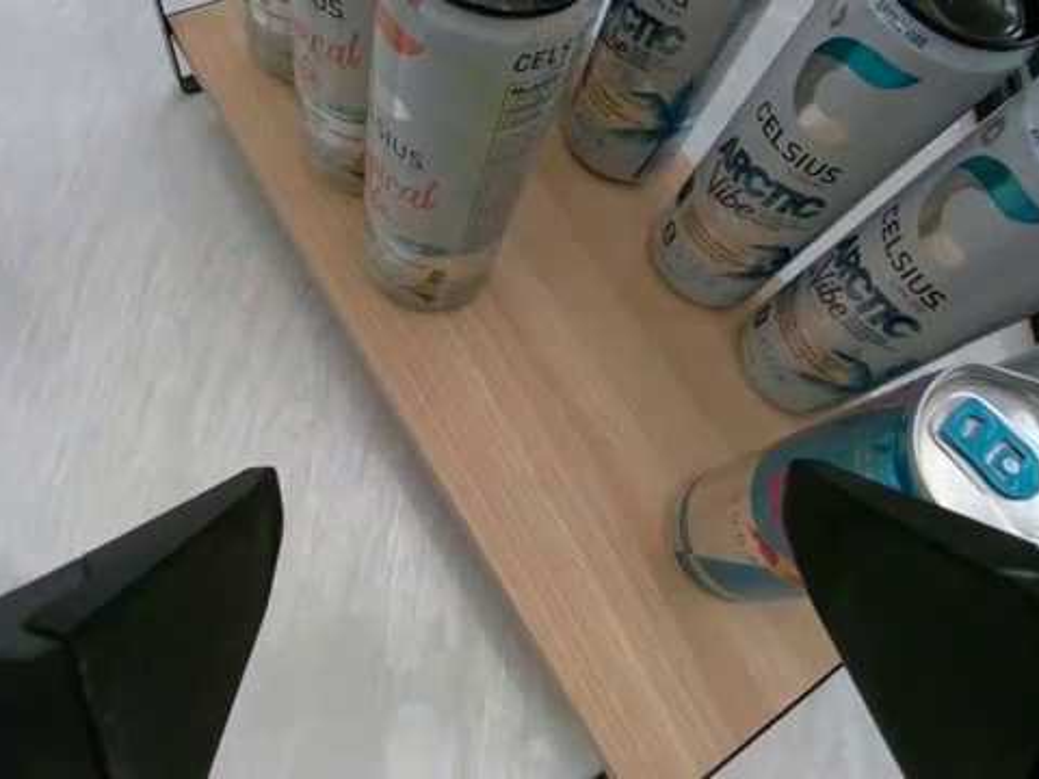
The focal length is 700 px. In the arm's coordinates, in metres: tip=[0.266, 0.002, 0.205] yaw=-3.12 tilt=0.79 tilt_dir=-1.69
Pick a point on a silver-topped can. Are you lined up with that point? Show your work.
Silver-topped can: at (1027, 215)
Where the gripper would land if it went straight down: (421, 627)
Gap right in the picture ≈ 0.145 m
Gap up in the picture ≈ 0.090 m
Picture right, in the arm's axes = (cos(yaw), sin(yaw)) = (cos(-3.12), sin(-3.12)) = (-1.000, -0.022)
Picture up, in the arm's axes = (-sin(yaw), cos(yaw)) = (0.022, -1.000)
Move = gap right · picture right + gap up · picture up = 0.145 · (-1.000, -0.022) + 0.090 · (0.022, -1.000) = (-0.143, -0.093) m
Target = tip + move = (0.266, 0.002) + (-0.143, -0.093) = (0.123, -0.091) m
Length of the move = √((-0.143)² + (-0.093)²) = 0.171 m
Lined up (within 0.02 m)? 0.171 ≥ 0.02, so no
